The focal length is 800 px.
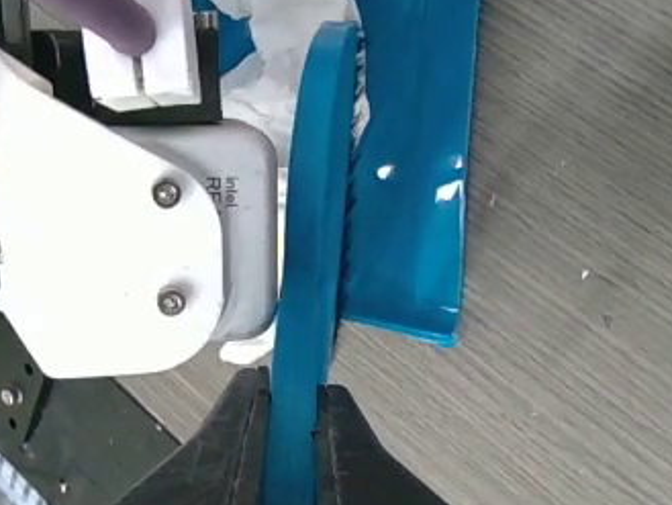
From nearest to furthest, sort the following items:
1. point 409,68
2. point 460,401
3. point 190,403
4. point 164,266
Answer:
point 164,266 < point 409,68 < point 460,401 < point 190,403

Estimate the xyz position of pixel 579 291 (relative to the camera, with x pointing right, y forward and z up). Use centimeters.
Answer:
(7.1, 23.7, -1.2)

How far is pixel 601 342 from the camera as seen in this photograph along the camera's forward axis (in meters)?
0.237

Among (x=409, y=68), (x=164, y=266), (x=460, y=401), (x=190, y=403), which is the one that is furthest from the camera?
(x=190, y=403)

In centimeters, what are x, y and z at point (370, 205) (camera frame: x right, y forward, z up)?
(1.1, 25.7, 1.5)

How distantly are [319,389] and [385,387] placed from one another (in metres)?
0.158

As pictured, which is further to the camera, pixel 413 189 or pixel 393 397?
pixel 393 397

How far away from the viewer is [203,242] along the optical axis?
0.462ft

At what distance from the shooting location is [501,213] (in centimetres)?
24.4

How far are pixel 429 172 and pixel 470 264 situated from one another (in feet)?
0.105

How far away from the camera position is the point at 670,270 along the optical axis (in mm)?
222

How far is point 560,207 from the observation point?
9.19 inches

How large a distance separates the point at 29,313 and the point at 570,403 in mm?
164

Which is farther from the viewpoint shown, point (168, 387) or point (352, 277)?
point (168, 387)

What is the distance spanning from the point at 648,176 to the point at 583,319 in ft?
0.150

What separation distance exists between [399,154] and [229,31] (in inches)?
2.94

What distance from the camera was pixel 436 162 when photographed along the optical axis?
0.803ft

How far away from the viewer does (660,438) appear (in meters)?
0.234

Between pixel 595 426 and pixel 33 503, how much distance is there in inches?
12.18

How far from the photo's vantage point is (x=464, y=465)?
0.272m

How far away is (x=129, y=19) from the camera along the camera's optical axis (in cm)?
10.9

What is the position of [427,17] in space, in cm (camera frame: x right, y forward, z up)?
(2.6, 23.5, 6.7)
